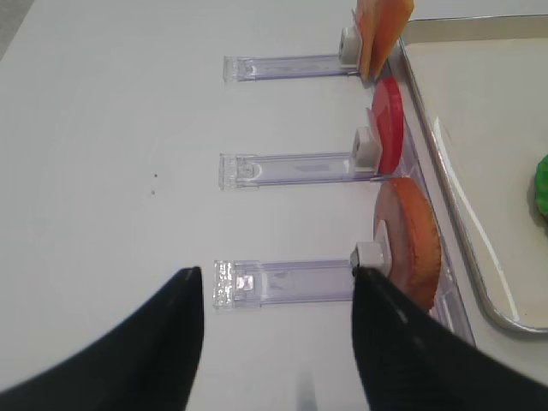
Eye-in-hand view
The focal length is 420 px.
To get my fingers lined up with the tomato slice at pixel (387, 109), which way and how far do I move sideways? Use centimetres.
9.2 right
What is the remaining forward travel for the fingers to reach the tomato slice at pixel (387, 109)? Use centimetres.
23.5
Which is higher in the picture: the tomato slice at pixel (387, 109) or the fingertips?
the tomato slice at pixel (387, 109)
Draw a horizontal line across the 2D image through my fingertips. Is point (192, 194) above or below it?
above
